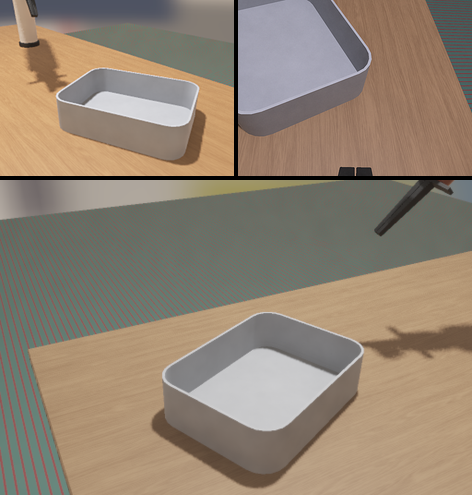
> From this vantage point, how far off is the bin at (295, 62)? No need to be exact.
Roughly 38 cm from the viewpoint.
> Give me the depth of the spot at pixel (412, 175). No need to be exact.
The camera is 31 cm from the spot at pixel (412, 175).
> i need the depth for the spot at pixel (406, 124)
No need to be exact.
Somewhere near 35 cm.
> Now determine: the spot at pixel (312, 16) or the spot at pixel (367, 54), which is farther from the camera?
The spot at pixel (312, 16) is further.
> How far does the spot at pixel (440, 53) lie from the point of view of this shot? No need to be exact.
44 cm.
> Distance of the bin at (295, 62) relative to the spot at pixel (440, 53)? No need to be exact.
Best guess: 28 cm.
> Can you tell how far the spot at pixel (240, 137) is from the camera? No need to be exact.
31 cm.
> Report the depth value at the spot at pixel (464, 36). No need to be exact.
About 187 cm.
